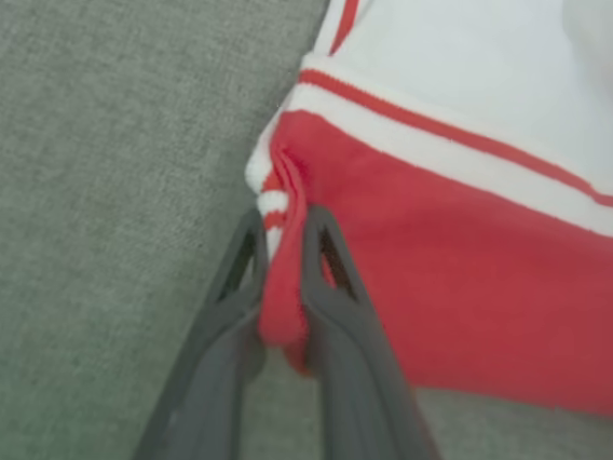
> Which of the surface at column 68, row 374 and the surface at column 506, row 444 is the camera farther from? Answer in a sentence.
The surface at column 506, row 444 is deeper.
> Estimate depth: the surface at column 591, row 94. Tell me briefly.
Around 170 millimetres.
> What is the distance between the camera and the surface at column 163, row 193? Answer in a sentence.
It's 117 millimetres away.
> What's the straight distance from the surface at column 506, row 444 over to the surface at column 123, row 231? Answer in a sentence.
The distance is about 105 millimetres.
